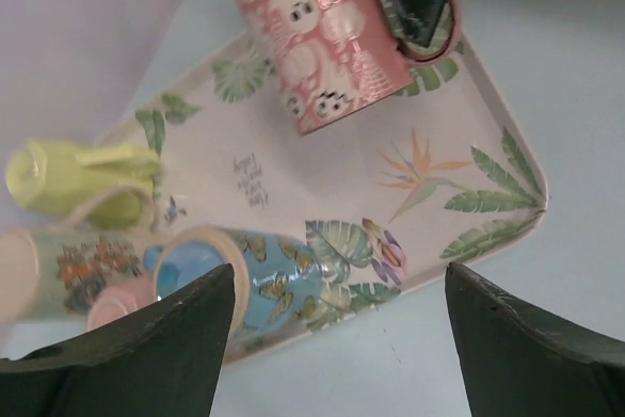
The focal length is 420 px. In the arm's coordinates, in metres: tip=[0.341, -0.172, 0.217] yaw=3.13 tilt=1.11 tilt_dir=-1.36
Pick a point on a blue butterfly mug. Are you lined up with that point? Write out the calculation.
Blue butterfly mug: at (257, 270)
Going straight down, the gripper lands at: (446, 287)
Error right in the image ≈ -0.105 m
Error up in the image ≈ 0.010 m
Image right, in the arm's axes = (cos(yaw), sin(yaw)) = (cos(3.13), sin(3.13)) = (-1.000, 0.012)
Image up, in the arm's axes = (-sin(yaw), cos(yaw)) = (-0.012, -1.000)
Move = error right × image right + error up × image up = -0.105 × (-1.000, 0.012) + 0.010 × (-0.012, -1.000) = (0.105, -0.011) m
Goal = tip + move = (0.341, -0.172) + (0.105, -0.011) = (0.446, -0.183) m
Distance to move = √(0.105² + (-0.011)²) = 0.106 m
Lined up (within 0.02 m)? 0.106 ≥ 0.02, so no
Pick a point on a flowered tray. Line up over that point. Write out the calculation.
Flowered tray: at (427, 194)
Going straight down, the gripper lands at: (446, 287)
Error right in the image ≈ -0.012 m
Error up in the image ≈ 0.076 m
Image right, in the arm's axes = (cos(yaw), sin(yaw)) = (cos(3.13), sin(3.13)) = (-1.000, 0.012)
Image up, in the arm's axes = (-sin(yaw), cos(yaw)) = (-0.012, -1.000)
Move = error right × image right + error up × image up = -0.012 × (-1.000, 0.012) + 0.076 × (-0.012, -1.000) = (0.011, -0.076) m
Goal = tip + move = (0.341, -0.172) + (0.011, -0.076) = (0.352, -0.248) m
Distance to move = √(0.011² + (-0.076)²) = 0.077 m
Lined up before the move (within 0.02 m)? 0.077 ≥ 0.02, so no
